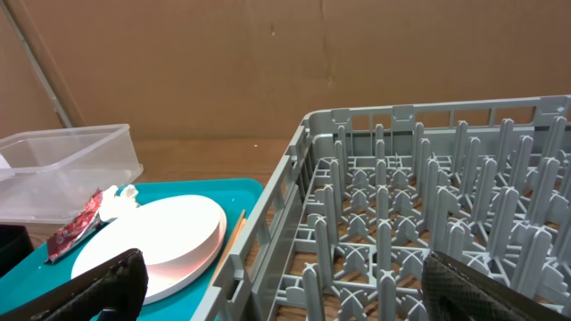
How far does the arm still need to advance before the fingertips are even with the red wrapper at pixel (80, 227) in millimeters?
266
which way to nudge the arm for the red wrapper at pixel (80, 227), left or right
left
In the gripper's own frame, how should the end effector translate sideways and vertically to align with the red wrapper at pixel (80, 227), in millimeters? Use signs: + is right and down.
-297, 194
